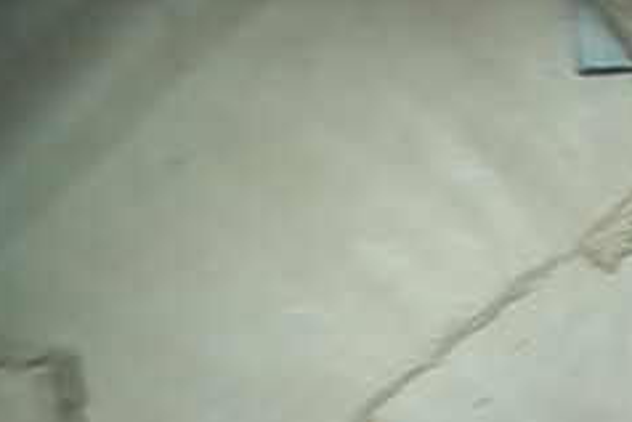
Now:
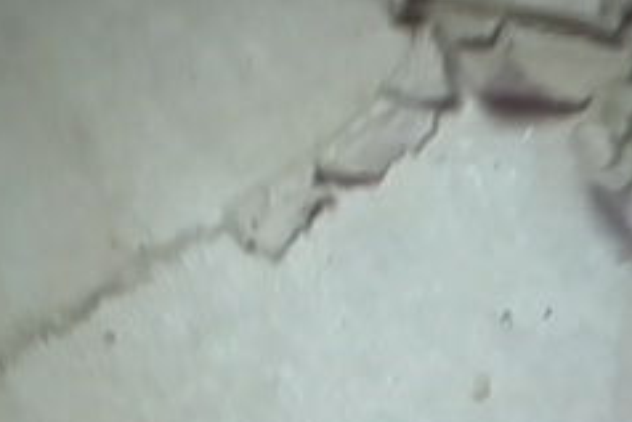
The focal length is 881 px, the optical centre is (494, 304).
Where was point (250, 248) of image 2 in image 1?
[596, 264]
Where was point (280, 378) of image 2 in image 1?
[629, 342]
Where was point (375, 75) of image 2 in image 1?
out of view
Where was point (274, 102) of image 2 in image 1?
[593, 168]
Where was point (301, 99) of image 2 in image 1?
[610, 165]
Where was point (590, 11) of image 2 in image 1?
out of view
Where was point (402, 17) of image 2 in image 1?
out of view
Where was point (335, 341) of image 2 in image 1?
out of view
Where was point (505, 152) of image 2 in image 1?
out of view
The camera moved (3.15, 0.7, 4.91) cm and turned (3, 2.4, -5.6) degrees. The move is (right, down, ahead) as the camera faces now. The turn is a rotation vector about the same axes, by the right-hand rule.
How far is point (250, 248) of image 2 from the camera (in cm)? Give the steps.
Same point in image 1: (596, 264)
Lens distortion: small
Without the rotation = (596, 264) rotated by (-3, -2.4, 5.6) degrees = (560, 318)
Shift in x = 560 - 250 = 310 px
Pixels from centre = 560 - 494 = 66 px
Depth = (focal length · move right - pixels from centre · move ahead) / shift = (881 · 3.15 - 66 · 4.91) / 310 = (2775.15 - 324.06) / 310 = 2451.09 / 310 = 7.9 cm
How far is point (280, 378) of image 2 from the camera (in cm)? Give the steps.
Same point in image 1: (629, 342)
Lens distortion: small
Without the rotation = (629, 342) rotated by (-3, -2.4, 5.6) degrees = (585, 399)
Shift in x = 585 - 280 = 305 px
Pixels from centre = 585 - 494 = 91 px
Depth = (focal length · move right - pixels from centre · move ahead) / shift = (881 · 3.15 - 91 · 4.91) / 305 = (2775.15 - 446.81) / 305 = 2328.34 / 305 = 7.6 cm
